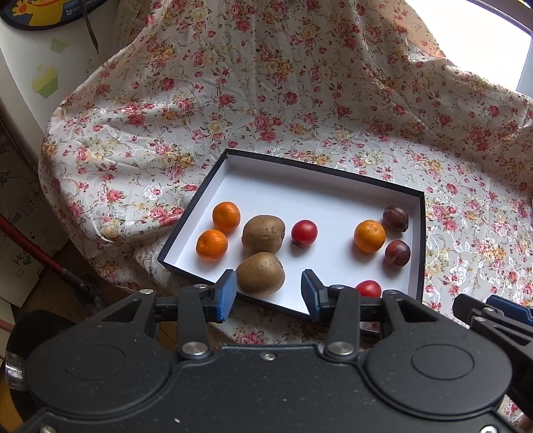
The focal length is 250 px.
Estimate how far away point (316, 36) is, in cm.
36.6
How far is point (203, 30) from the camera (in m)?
0.319
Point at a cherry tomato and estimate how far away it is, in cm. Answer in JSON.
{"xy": [304, 232], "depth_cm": 30.5}
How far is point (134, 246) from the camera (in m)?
0.353
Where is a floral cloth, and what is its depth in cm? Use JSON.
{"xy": [343, 85], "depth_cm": 42.2}
